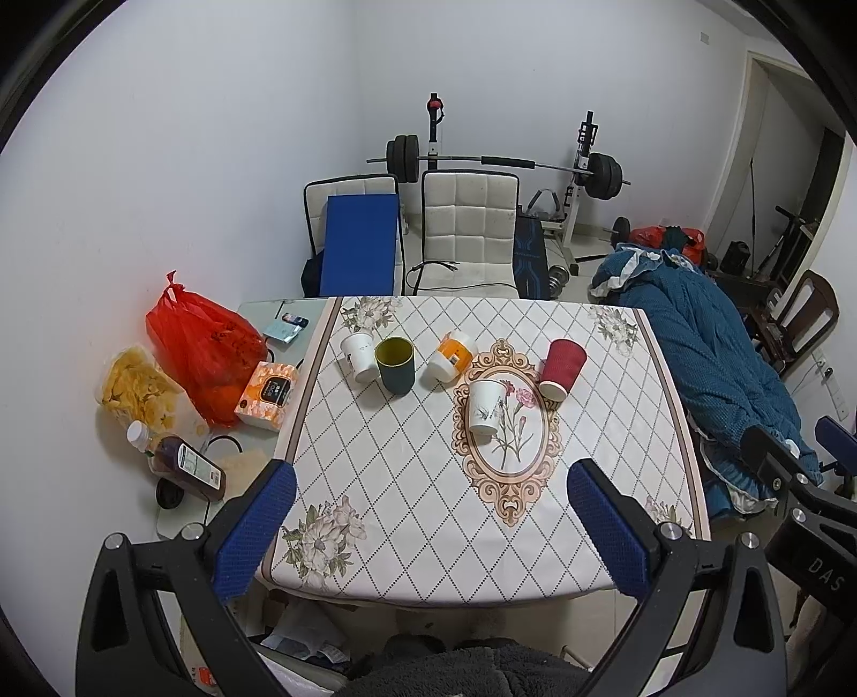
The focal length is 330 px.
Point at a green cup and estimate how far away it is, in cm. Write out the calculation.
Position in the image: (395, 365)
Endpoints: (393, 336), (396, 395)
Size in the image = √((396 - 393)² + (395 - 336)²) = 59 px
Physical size ≈ 11.9 cm
Depth = focal length · physical size / size in the image = 330 · 11.9 / 59 = 66.6 cm
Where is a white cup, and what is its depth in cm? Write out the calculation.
Position in the image: (358, 356)
Endpoints: (352, 334), (372, 379)
Size in the image = √((372 - 352)² + (379 - 334)²) = 49 px
Physical size ≈ 10.5 cm
Depth = focal length · physical size / size in the image = 330 · 10.5 / 49 = 70.7 cm
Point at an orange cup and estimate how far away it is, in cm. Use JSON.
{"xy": [453, 358], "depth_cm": 64.4}
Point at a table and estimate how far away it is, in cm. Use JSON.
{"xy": [535, 579], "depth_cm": 44.0}
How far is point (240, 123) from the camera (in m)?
0.65
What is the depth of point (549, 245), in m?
2.31
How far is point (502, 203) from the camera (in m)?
1.23
